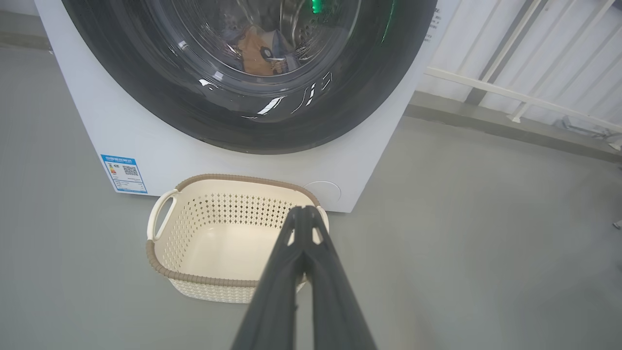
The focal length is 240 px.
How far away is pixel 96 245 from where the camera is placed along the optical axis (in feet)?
1.432

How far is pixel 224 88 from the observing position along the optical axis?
15.03 inches

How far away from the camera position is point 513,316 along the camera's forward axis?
0.492 m

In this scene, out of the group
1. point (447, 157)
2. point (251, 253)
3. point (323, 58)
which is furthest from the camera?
point (447, 157)

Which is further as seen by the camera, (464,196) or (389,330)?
(464,196)

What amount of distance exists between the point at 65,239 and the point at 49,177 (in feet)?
0.645

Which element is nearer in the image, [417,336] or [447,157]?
[417,336]

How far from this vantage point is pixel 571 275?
610 mm

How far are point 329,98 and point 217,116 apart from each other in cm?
17.8

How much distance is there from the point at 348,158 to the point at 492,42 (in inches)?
48.12

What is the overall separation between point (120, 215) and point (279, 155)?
0.369 metres

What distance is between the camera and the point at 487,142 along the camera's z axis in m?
1.150

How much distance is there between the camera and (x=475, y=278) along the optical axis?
551 mm

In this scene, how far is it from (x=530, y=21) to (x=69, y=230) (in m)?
1.848

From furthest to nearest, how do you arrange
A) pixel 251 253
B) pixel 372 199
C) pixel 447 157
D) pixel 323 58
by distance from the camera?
pixel 447 157 > pixel 372 199 > pixel 251 253 > pixel 323 58

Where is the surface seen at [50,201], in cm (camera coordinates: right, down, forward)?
(-55.8, 6.9, 47.6)

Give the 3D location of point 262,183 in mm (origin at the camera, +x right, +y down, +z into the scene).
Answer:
(-100, 29, 486)

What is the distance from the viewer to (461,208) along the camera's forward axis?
0.740 meters

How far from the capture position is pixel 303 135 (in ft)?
1.273

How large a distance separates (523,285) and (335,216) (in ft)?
1.629

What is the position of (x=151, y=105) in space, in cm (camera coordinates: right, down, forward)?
(-24.0, -9.8, 34.9)

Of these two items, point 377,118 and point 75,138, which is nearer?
point 377,118

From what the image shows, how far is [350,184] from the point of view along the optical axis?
546mm
